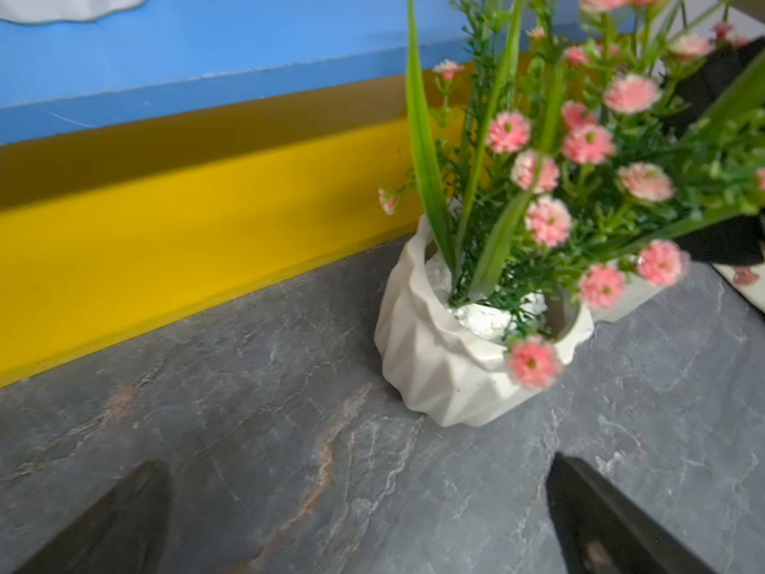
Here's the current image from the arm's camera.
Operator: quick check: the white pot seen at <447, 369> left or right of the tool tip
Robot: Right
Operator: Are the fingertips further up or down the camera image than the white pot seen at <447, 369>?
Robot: Down
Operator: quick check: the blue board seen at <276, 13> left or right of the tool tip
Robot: Left
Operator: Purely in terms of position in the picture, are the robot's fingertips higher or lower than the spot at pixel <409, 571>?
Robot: Higher
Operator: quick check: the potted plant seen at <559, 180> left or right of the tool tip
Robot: Right
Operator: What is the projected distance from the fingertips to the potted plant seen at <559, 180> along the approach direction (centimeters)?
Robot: About 4.5 centimeters
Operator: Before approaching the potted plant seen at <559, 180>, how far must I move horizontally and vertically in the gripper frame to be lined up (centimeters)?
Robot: Right by 5.7 centimeters, up by 5.7 centimeters
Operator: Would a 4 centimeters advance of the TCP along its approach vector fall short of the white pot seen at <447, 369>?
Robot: Yes
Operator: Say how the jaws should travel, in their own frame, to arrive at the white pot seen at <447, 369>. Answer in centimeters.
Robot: Right by 4.1 centimeters, down by 2.9 centimeters, forward by 7.1 centimeters
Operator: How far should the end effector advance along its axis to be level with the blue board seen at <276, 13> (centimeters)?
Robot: About 13.8 centimeters
